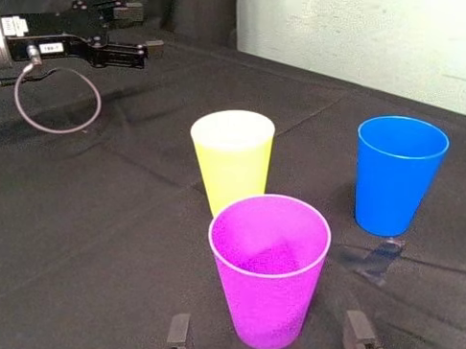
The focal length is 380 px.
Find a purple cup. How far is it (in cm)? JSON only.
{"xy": [269, 240], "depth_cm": 24.3}
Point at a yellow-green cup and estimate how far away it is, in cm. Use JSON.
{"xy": [237, 177], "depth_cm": 28.3}
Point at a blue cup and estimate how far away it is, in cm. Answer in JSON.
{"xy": [390, 180], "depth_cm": 26.9}
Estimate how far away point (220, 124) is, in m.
0.312
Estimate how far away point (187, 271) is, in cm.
28.7
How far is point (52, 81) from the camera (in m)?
0.603
